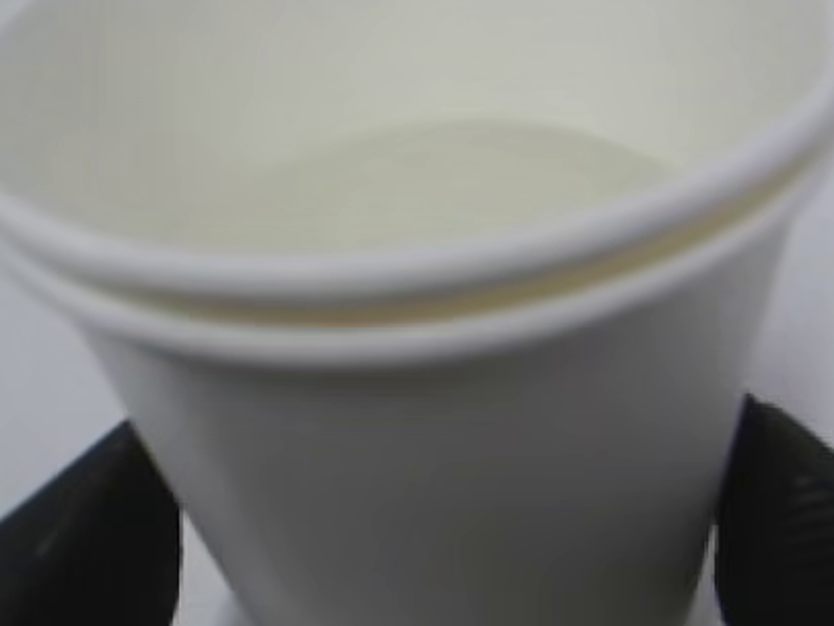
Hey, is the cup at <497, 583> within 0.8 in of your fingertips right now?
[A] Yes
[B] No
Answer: B
